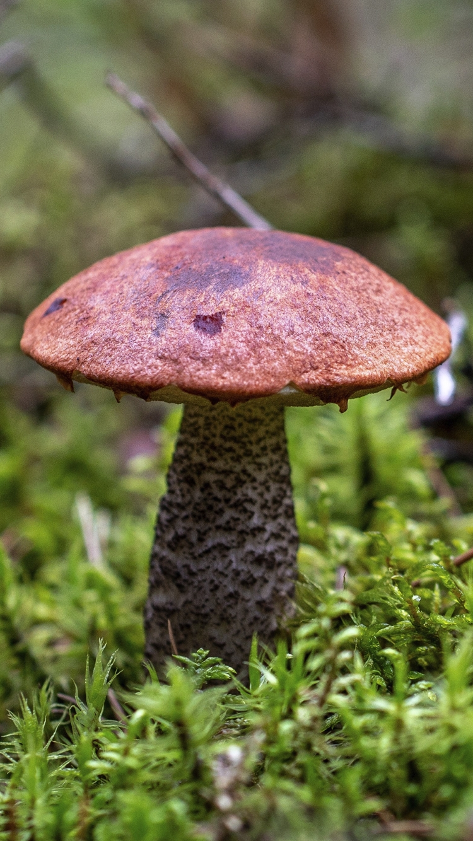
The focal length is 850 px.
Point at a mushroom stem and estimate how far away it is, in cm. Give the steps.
Position in the image: (223, 534)
Edges: (210, 652), (246, 403)
Apparent span = sqrt((246 - 210)**2 + (652 - 403)**2) = 252 px
Physical span ~ 6.0 cm
Depth = focal length * physical span / apparent span = 850 * 6.0 / 252 = 20.2 cm
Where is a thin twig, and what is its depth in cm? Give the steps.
Position in the image: (189, 157)
Edges: (108, 75), (262, 229)
Apparent span = sqrt((262 - 108)**2 + (229 - 75)**2) = 218 px
Physical span ~ 6.8 cm
Depth = focal length * physical span / apparent span = 850 * 6.8 / 218 = 26.5 cm
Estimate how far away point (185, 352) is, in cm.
16.0
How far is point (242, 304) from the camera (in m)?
0.167
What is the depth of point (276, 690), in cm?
16.0
